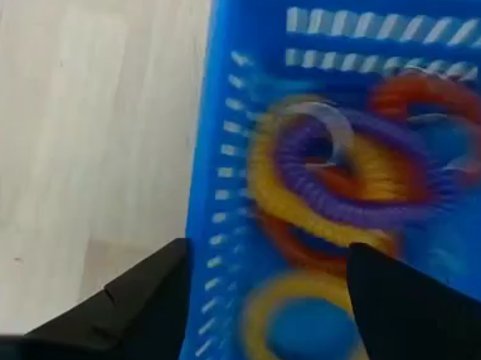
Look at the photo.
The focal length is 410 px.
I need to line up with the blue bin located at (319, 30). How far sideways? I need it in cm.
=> For the blue bin: 1.8 centimeters to the right.
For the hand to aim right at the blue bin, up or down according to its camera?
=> Shift up, then it points at the blue bin.
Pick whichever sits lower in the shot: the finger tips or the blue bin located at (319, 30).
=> In the shot, the finger tips appear lower than the blue bin located at (319, 30).
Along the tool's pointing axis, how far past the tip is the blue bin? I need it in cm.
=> Approximately 4.2 centimeters.
